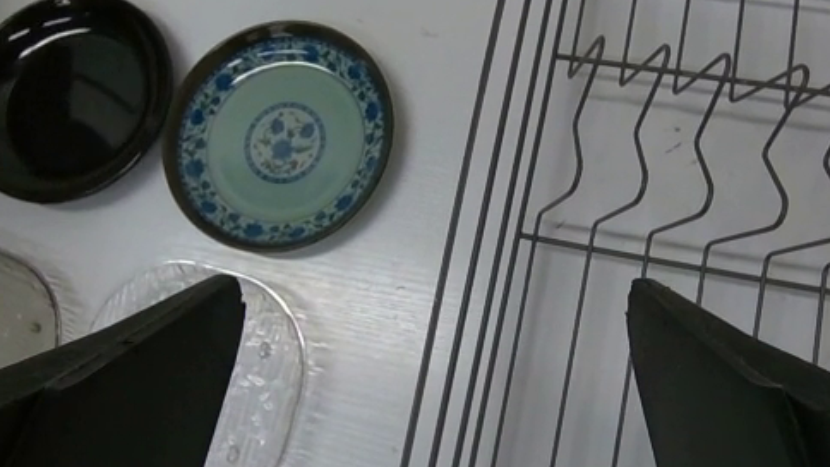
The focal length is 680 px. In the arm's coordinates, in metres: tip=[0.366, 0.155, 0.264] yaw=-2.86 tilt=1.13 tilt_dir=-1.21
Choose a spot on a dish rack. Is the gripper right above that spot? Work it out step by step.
Dish rack: at (734, 90)
Where the gripper would land: (520, 347)
Offset right in the image ≈ 0.132 m
Offset up in the image ≈ 0.149 m
Image right, in the arm's axes = (cos(yaw), sin(yaw)) = (cos(-2.86), sin(-2.86)) = (-0.961, -0.278)
Image up, in the arm's axes = (-sin(yaw), cos(yaw)) = (0.278, -0.961)
Move = offset right × image right + offset up × image up = 0.132 × (-0.961, -0.278) + 0.149 × (0.278, -0.961) = (-0.085, -0.180) m
New position = tip + move = (0.366, 0.155) + (-0.085, -0.180) = (0.281, -0.025) m
Distance to move = √((-0.085)² + (-0.180)²) = 0.199 m
Lined up (within 0.02 m)? 0.199 ≥ 0.02, so no
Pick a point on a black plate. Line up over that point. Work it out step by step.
Black plate: at (74, 72)
Where the gripper would land: (520, 347)
Offset right in the image ≈ -0.305 m
Offset up in the image ≈ 0.187 m
Image right, in the arm's axes = (cos(yaw), sin(yaw)) = (cos(-2.86), sin(-2.86)) = (-0.961, -0.278)
Image up, in the arm's axes = (-sin(yaw), cos(yaw)) = (0.278, -0.961)
Move = offset right × image right + offset up × image up = -0.305 × (-0.961, -0.278) + 0.187 × (0.278, -0.961) = (0.345, -0.095) m
New position = tip + move = (0.366, 0.155) + (0.345, -0.095) = (0.711, 0.060) m
Distance to move = √(0.345² + (-0.095)²) = 0.358 m
Already lined up (within 0.02 m)? 0.358 ≥ 0.02, so no
